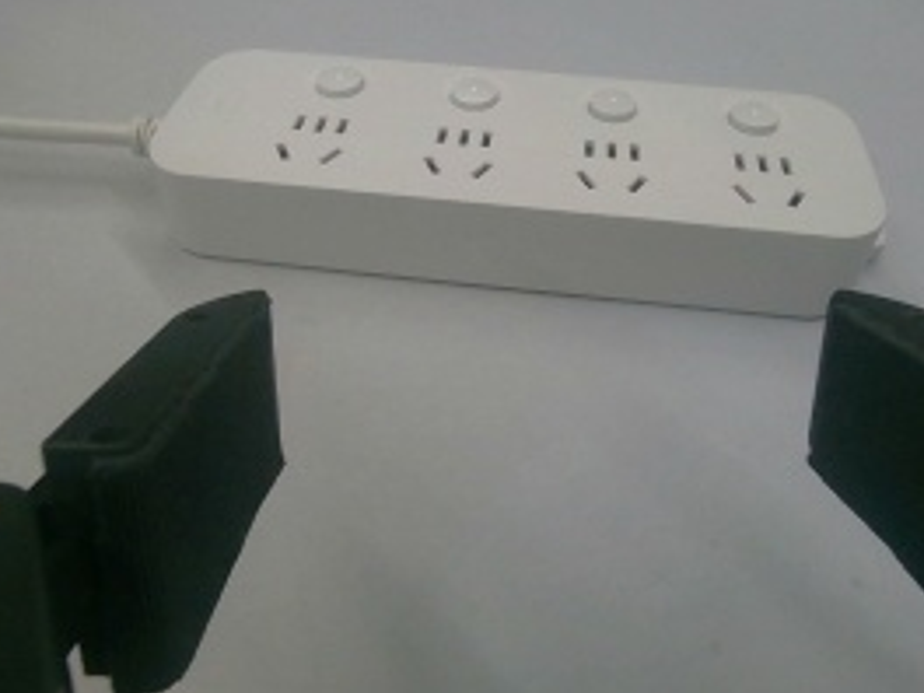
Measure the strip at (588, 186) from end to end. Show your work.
True span: about 20.0 cm
Endpoints: (148, 146), (883, 213)
Span in the image = sqrt((883 - 148)^2 + (213 - 146)^2) = 738 px
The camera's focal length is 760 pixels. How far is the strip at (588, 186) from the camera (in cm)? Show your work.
Depth = focal length * true span / span in the image = 760 * 20.0 / 738 = 20.6 cm
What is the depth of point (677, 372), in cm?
20.3
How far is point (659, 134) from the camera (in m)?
0.222
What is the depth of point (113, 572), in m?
0.065
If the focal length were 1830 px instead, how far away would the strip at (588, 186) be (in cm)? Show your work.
Depth = focal length * true span / span in the image = 1830 * 20.0 / 738 = 49.6 cm
